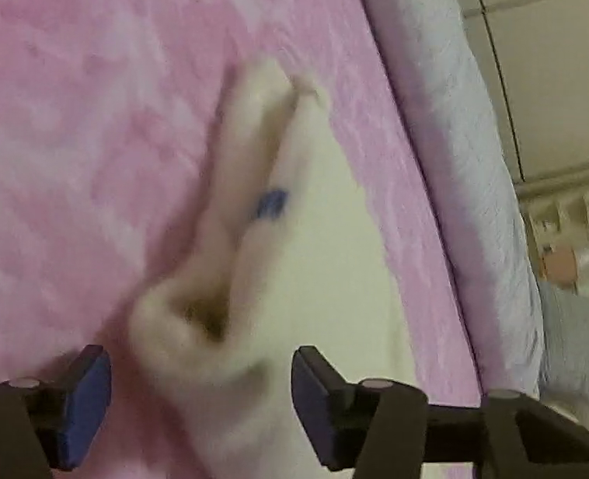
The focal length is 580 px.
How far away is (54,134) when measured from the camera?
15.5 cm

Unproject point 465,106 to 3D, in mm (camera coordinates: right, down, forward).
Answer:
(294, -221, 940)

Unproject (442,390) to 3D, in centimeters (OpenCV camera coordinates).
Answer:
(23.1, 22.9, 85.1)

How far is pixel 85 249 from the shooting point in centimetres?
16.0

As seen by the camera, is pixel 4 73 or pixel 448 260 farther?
pixel 448 260

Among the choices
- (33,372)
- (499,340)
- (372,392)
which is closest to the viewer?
(372,392)

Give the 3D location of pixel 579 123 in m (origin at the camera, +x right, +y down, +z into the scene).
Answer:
(1.246, -0.479, 2.260)

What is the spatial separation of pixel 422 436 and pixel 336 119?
0.455 meters

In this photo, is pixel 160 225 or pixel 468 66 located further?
pixel 468 66

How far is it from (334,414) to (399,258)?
0.578m

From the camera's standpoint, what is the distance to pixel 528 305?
1.305m

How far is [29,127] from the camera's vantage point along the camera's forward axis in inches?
5.70

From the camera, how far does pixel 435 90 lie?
87.6 centimetres

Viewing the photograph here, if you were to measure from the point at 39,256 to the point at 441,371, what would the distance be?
2.594ft

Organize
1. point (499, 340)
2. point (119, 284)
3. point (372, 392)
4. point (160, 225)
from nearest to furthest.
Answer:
point (372, 392), point (119, 284), point (160, 225), point (499, 340)

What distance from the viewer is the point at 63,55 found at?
0.543ft

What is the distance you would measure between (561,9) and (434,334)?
5.714 feet

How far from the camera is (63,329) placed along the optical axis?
5.67 inches

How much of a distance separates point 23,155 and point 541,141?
2535 millimetres

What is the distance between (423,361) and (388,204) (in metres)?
0.216

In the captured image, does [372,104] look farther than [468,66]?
No

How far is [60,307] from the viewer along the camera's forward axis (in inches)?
5.70

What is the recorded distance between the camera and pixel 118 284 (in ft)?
0.561
